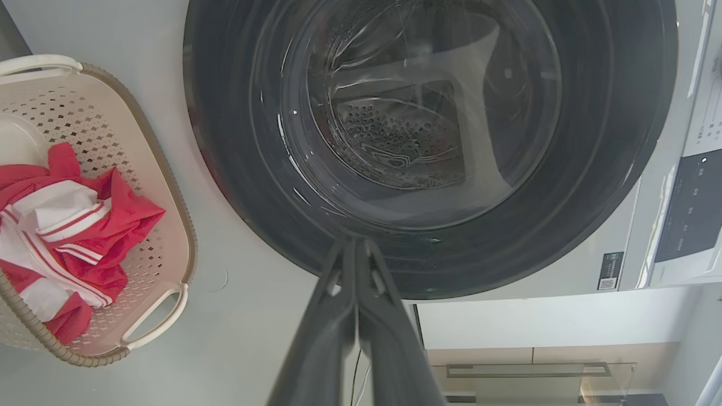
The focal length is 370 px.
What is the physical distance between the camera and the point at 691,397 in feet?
8.481

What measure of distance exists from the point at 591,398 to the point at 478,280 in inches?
138.24

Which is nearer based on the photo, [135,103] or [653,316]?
[135,103]

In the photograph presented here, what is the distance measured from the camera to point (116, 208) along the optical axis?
35.5 centimetres

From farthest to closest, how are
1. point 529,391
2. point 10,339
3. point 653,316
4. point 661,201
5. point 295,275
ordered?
point 529,391 > point 653,316 > point 295,275 > point 661,201 > point 10,339

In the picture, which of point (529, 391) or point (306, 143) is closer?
point (306, 143)

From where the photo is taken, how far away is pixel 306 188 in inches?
16.40

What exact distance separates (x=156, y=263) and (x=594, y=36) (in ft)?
1.708

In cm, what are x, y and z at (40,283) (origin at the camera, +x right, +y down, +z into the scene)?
(-26.5, 6.8, 29.3)

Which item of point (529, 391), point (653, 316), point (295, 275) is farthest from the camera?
point (529, 391)

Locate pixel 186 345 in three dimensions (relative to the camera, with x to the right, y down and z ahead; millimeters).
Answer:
(-293, 242, 621)

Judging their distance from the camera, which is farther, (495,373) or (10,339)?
(495,373)

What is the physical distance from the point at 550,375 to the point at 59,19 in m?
3.543

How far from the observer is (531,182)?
393 mm

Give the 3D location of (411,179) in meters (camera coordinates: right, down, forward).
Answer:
(0.061, -0.027, 0.442)

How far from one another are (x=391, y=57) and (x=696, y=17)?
261mm

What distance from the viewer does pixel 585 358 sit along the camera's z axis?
2.845 metres

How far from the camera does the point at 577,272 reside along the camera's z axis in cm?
44.6

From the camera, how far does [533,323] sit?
269.3 centimetres

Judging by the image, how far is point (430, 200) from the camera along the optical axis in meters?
0.443

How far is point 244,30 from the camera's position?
324mm

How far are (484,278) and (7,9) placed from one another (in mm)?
590

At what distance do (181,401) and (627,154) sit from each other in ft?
2.277
